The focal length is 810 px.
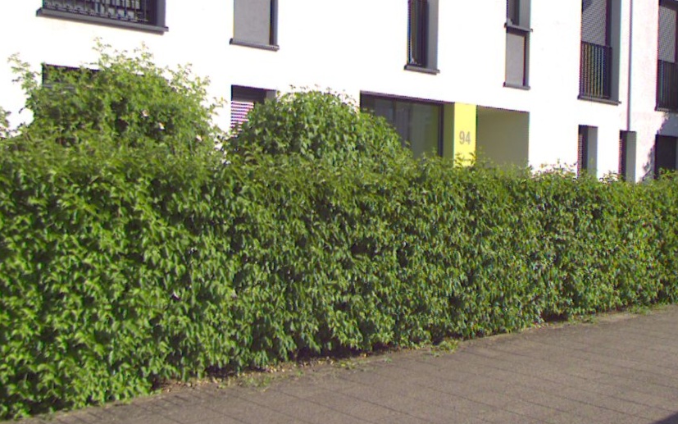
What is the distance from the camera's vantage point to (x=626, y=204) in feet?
29.8

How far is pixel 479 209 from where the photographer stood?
726 centimetres

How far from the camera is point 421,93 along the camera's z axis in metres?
12.2

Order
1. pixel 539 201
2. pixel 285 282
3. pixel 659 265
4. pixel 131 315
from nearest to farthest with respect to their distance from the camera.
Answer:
pixel 131 315
pixel 285 282
pixel 539 201
pixel 659 265

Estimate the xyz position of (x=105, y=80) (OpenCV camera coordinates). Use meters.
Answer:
(-1.81, -0.98, 6.22)

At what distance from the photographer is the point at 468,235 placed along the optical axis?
23.9 ft

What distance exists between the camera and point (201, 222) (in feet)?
17.7

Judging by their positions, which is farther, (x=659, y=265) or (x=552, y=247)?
(x=659, y=265)

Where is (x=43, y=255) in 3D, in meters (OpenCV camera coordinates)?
(-1.73, 0.24, 4.71)

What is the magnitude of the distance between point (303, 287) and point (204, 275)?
864 mm

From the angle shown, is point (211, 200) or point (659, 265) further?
point (659, 265)

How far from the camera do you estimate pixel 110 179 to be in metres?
4.92

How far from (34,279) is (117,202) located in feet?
2.11

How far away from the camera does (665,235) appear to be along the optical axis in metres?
9.71

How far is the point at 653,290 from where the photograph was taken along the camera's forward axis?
970 cm

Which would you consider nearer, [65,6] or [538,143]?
[65,6]

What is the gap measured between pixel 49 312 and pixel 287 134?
3.26 metres

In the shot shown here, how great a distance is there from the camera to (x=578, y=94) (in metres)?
15.1

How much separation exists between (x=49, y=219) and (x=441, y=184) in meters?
3.33

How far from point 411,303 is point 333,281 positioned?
931mm

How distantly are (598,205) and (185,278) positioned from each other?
5.06m

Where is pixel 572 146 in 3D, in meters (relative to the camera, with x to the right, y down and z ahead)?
(4.26, -1.15, 15.00)

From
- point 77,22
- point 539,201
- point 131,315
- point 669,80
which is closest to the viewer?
point 131,315
